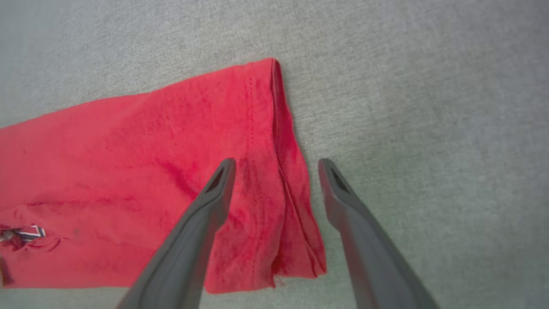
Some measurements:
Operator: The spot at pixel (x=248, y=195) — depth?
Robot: approx. 120 mm
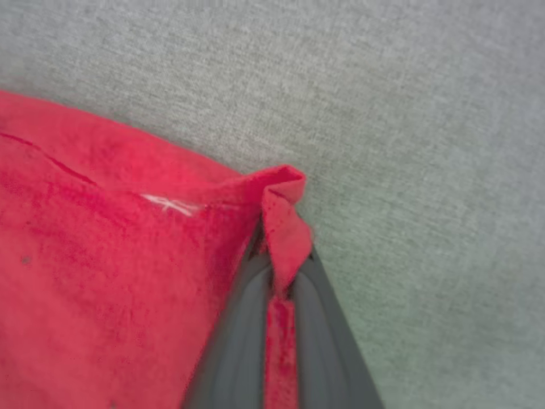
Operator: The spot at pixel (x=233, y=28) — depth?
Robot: approx. 102 mm
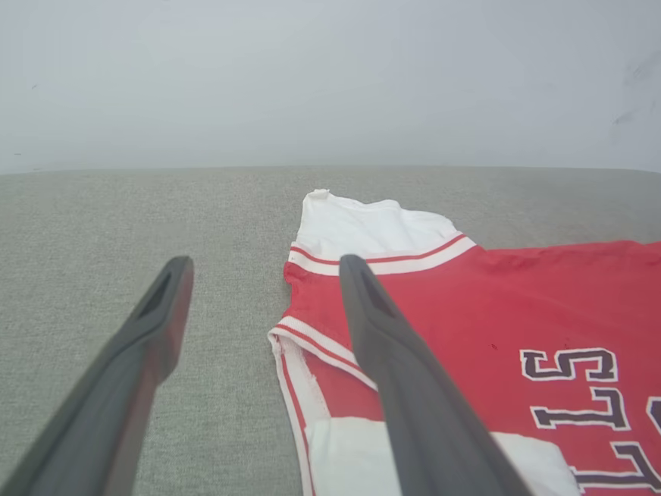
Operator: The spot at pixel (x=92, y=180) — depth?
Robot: approx. 390 mm
